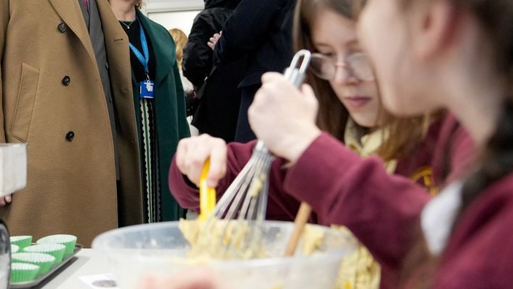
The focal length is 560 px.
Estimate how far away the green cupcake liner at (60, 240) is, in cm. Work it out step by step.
Opposite edges: (39, 239), (73, 253)
Real size ≈ 6.2 cm
Size in the image = √((73 - 39)² + (253 - 239)²) = 37 px
Distance = focal length × real size / size in the image = 560 × 6.2 / 37 = 93.8 cm
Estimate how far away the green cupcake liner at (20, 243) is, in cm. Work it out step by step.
Opposite edges: (10, 242), (32, 240)
Real size ≈ 3.7 cm
Size in the image = √((32 - 10)² + (242 - 240)²) = 22 px
Distance = focal length × real size / size in the image = 560 × 3.7 / 22 = 94.2 cm
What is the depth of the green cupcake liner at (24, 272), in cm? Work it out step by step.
Opposite edges: (10, 272), (39, 272)
Real size ≈ 3.9 cm
Size in the image = 39 - 10 = 29 px
Distance = focal length × real size / size in the image = 560 × 3.9 / 29 = 75.3 cm
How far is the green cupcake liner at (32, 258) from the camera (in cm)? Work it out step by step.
Opposite edges: (11, 259), (57, 263)
Real size ≈ 6.7 cm
Size in the image = √((57 - 11)² + (263 - 259)²) = 46 px
Distance = focal length × real size / size in the image = 560 × 6.7 / 46 = 81.6 cm
